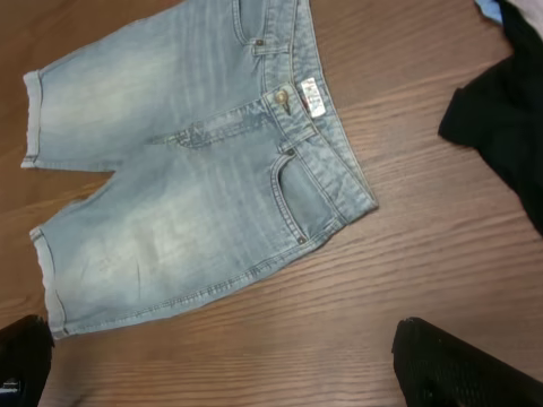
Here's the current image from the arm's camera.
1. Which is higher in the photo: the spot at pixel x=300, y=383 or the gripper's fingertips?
The gripper's fingertips are higher in the photo.
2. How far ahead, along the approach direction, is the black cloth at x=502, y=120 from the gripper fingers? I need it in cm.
In the gripper's forward direction, the gap from the tips to the black cloth at x=502, y=120 measures 28.7 centimetres.
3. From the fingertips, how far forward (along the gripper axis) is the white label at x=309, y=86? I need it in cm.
Projected onto the approach axis, the distance from the fingertips to the white label at x=309, y=86 comes to 42.1 centimetres.
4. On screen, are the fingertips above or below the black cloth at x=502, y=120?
In the shot, the fingertips are below the black cloth at x=502, y=120.
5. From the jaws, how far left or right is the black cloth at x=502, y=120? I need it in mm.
The lateral shift required before the jaws line up with the black cloth at x=502, y=120 is 273 millimetres to the right.
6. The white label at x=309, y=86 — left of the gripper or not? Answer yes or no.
No.
